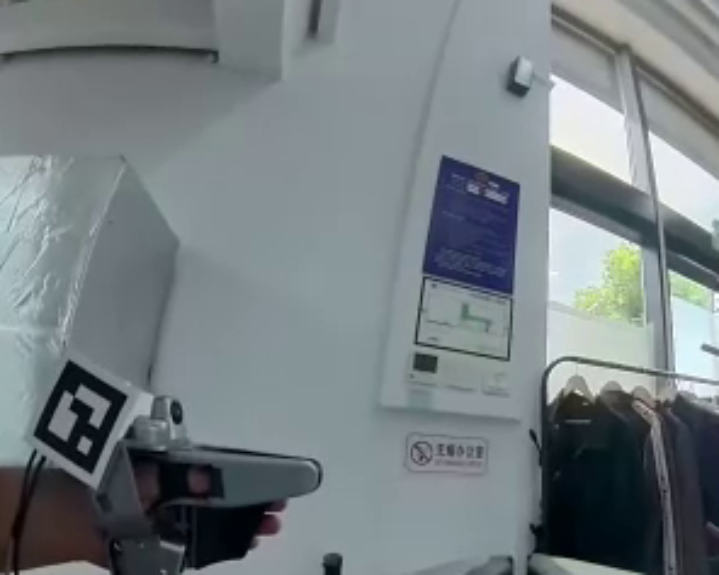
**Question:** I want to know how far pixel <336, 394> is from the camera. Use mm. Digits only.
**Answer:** 980

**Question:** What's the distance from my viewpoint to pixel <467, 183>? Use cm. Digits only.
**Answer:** 122.7

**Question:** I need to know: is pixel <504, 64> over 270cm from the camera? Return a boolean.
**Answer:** false

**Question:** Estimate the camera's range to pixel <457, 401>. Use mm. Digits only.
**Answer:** 960

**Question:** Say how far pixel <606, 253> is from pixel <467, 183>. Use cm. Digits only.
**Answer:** 102.5

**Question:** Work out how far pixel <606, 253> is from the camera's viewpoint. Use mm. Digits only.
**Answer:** 1672

